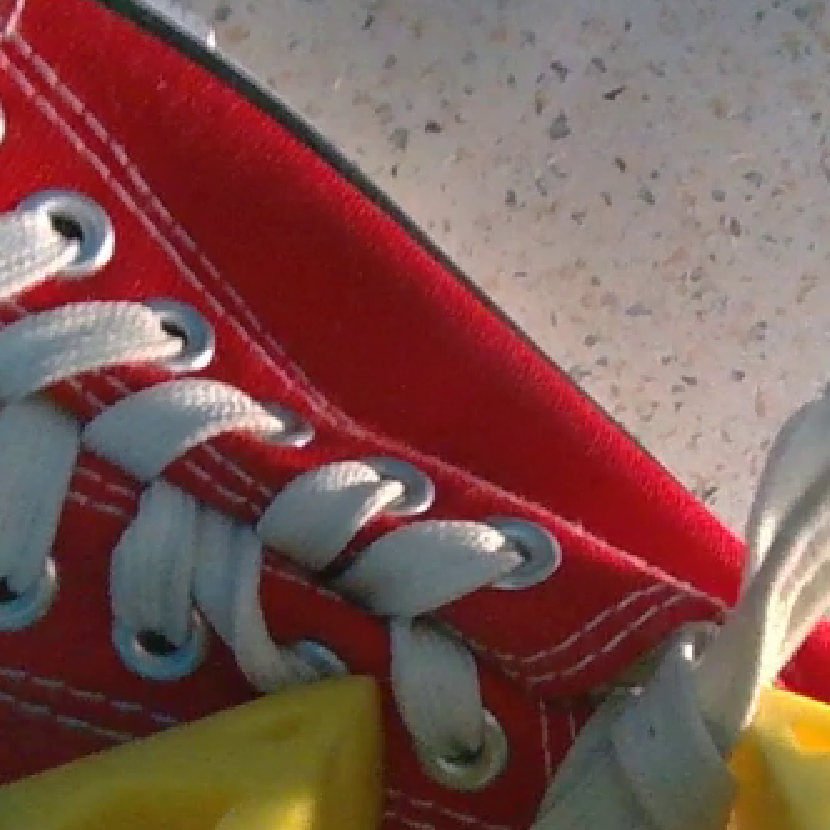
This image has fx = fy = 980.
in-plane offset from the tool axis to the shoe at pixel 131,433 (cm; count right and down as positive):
-4.0, -2.6
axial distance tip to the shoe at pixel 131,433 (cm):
1.2
